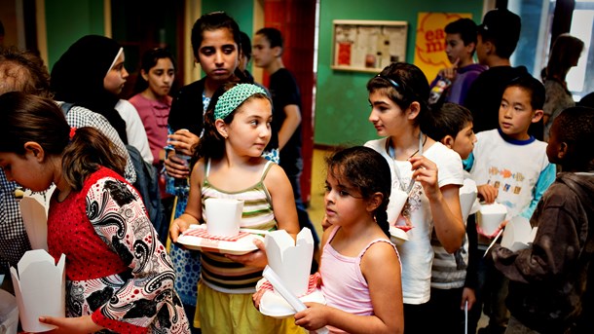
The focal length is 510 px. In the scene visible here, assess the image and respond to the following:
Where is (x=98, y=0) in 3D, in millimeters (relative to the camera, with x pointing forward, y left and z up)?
(4230, 1630, 1370)

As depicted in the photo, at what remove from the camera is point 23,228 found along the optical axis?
1605 millimetres

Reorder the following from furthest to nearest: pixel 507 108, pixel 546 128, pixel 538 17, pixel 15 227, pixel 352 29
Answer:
1. pixel 352 29
2. pixel 538 17
3. pixel 546 128
4. pixel 507 108
5. pixel 15 227

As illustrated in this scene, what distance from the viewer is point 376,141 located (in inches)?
74.5

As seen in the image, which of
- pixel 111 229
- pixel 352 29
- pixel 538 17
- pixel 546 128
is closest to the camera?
pixel 111 229

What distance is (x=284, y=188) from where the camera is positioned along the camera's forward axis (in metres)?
1.77

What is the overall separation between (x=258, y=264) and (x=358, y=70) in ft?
21.3

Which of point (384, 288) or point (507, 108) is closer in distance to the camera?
point (384, 288)

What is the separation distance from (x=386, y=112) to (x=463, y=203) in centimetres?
44

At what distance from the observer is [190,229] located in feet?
5.50

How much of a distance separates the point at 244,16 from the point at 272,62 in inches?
62.8

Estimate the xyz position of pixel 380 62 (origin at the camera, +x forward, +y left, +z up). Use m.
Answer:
(7.58, -1.23, 1.54)

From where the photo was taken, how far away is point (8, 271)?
1636 mm

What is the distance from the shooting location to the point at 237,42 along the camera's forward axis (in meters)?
2.12

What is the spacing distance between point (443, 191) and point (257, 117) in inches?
26.6

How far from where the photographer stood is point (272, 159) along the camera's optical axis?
1.95 metres

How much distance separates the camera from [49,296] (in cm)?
128

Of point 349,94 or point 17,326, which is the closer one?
point 17,326

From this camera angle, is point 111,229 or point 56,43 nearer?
point 111,229

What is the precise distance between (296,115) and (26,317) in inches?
105

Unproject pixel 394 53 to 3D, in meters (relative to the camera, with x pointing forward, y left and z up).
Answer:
(7.37, -1.40, 1.63)

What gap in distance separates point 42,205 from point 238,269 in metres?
0.64

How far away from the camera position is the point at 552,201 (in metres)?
1.68
